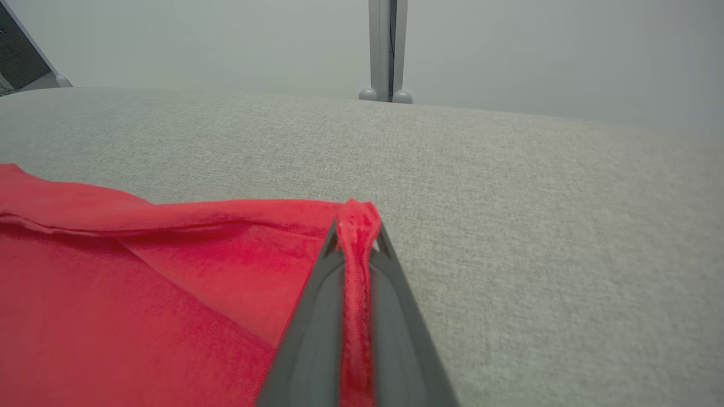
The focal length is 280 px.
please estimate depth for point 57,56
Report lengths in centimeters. 72.0
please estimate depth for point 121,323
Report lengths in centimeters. 11.4
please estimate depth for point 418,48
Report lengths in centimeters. 48.0
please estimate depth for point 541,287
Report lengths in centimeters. 12.9
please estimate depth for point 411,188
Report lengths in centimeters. 17.7
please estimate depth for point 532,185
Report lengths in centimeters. 17.8
